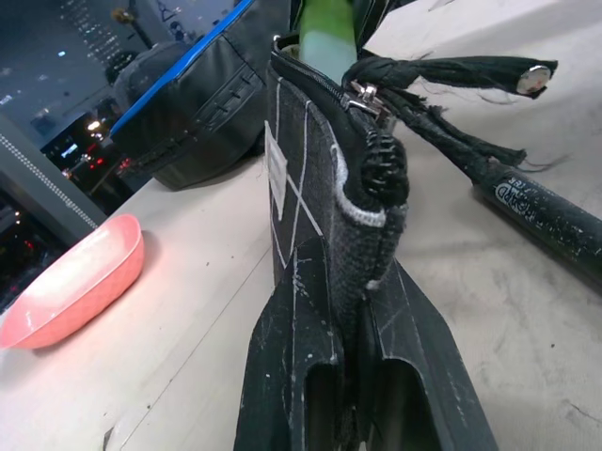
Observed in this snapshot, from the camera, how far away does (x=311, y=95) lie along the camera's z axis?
4.03 inches

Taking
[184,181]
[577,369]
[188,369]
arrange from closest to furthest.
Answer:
[577,369]
[188,369]
[184,181]

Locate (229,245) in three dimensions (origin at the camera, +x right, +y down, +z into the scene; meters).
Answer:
(-0.056, 0.013, 0.295)

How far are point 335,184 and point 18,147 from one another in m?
0.817

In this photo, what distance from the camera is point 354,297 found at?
0.211ft

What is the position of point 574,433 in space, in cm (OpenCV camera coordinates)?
(7.3, 5.4, 9.8)

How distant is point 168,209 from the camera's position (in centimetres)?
45.1

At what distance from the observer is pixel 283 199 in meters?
0.148

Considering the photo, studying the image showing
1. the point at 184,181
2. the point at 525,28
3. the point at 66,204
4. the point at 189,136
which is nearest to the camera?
the point at 525,28

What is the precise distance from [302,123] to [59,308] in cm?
36.1

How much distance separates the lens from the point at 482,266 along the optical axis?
0.508ft

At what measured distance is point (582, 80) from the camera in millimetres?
213

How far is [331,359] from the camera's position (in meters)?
0.058

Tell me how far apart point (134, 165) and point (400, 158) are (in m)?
0.489

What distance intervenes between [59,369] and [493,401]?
304mm

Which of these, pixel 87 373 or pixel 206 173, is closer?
pixel 87 373

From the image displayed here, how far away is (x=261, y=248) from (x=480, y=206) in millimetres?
143

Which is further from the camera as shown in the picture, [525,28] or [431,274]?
[525,28]

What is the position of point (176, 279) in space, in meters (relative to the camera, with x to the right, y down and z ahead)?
(-0.100, 0.041, 0.300)

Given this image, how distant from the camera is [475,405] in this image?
0.055 m

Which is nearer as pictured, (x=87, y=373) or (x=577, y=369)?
(x=577, y=369)

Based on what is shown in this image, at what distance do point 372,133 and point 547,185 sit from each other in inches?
5.53

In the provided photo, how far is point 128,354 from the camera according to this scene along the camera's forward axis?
250mm
